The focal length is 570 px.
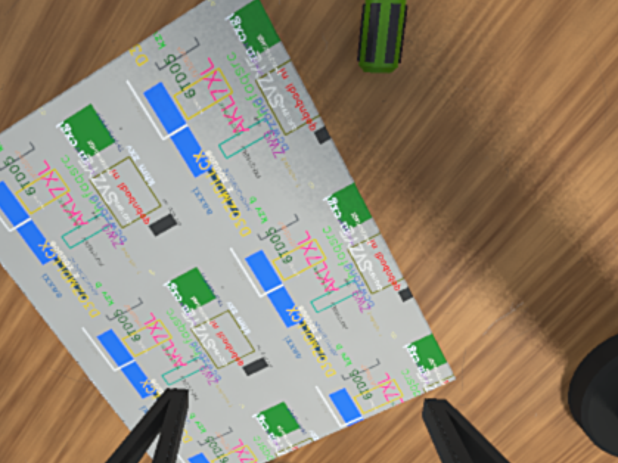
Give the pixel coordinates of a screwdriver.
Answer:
[384, 9]

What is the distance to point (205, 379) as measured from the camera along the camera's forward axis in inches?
11.16

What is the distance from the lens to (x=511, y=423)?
395 mm

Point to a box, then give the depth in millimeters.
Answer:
(204, 244), 261 millimeters

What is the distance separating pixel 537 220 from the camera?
1.151 ft

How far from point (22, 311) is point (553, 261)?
33.1cm

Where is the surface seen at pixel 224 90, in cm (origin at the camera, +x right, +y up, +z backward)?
(-3.6, 5.9, -24.1)

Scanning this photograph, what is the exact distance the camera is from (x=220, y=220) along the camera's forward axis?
0.258m

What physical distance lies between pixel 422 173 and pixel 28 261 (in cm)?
21.7

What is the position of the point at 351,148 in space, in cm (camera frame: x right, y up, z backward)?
(2.3, 4.7, -33.1)

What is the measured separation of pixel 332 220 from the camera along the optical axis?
0.262 metres

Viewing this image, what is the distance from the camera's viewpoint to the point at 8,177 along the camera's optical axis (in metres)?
0.246

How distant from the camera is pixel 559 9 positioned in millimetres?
316

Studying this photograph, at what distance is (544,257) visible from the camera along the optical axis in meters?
0.359
